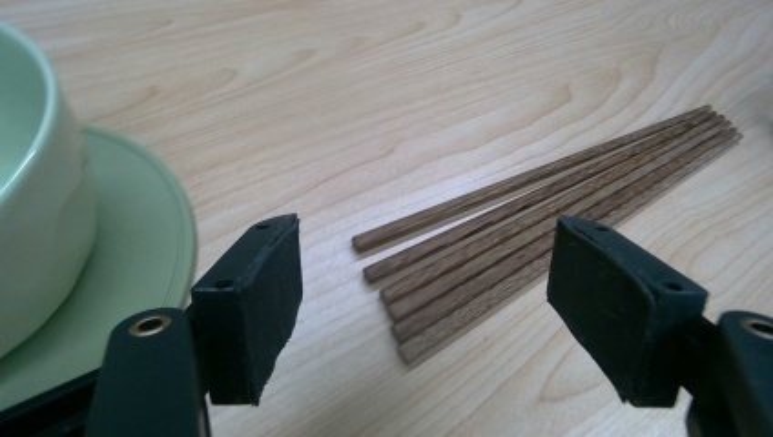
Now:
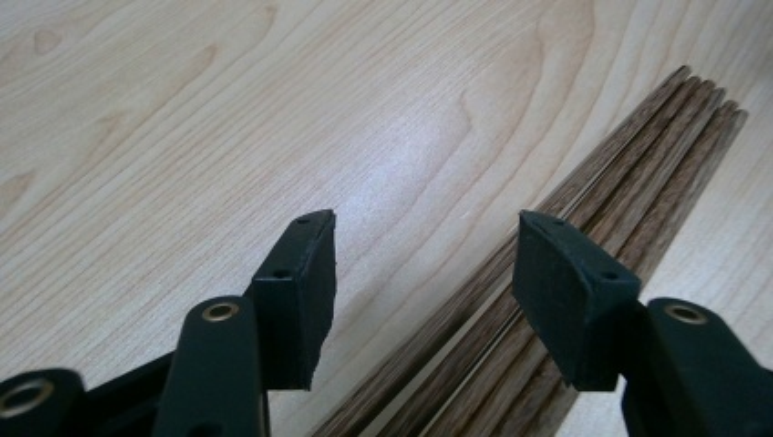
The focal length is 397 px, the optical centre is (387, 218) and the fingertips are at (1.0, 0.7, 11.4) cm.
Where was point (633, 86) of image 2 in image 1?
[673, 108]
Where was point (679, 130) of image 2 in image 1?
[697, 132]
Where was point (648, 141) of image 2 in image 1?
[676, 132]
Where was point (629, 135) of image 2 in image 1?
[663, 128]
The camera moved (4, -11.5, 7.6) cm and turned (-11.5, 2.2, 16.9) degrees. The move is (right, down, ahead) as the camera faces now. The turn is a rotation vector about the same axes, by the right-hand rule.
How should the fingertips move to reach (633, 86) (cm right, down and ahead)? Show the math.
Same point in image 1: (673, 108)
Lens distortion: small
Corrected for the turn = (673, 108) rotated by (11.5, -2.2, -16.9) degrees = (619, -64)
Disparity in y = -64 - 86 = -150 px
Pixels from centre = -64 - 218 = -282 px
Depth = (focal length × move down - pixels from centre × move ahead) / disparity = (397 × (-11.5) - (-282) × 7.6) / (-150) = (-4565.5 - (-2143.2)) / (-150) = -2422.3 / (-150) = 16.1 cm
Right of the camera ≈ 10.1 cm
Down from the camera ≈ -5.5 cm
Offset = (right, down, depth) - fingertips = (10.1, -5.5, 16.1) - (1.0, 0.7, 11.4) = (9.1, -6.2, 4.7) cm
Would the fingertips close on that exact spot? no
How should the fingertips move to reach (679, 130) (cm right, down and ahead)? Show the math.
Same point in image 1: (697, 132)
Lens distortion: small
Corrected for the turn = (697, 132) rotated by (11.5, -2.2, -16.9) degrees = (647, -44)
Disparity in y = -44 - 130 = -174 px
Pixels from centre = -44 - 218 = -262 px
Depth = (focal length × move down - pixels from centre × move ahead) / disparity = (397 × (-11.5) - (-262) × 7.6) / (-174) = (-4565.5 - (-1991.2)) / (-174) = -2574.3 / (-174) = 14.8 cm
Right of the camera = (x - centre x) × depth / focal length = (679 - 387) × 14.8 / 397 = 10.9 cm
Down from the camera = (y - centre y) × depth / focal length = (130 - 218) × 14.8 / 397 = -3.3 cm
Offset = (right, down, depth) - fingertips = (10.9, -3.3, 14.8) - (1.0, 0.7, 11.4) = (9.9, -4.0, 3.4) cm
Would the fingertips close on that exact spot? no
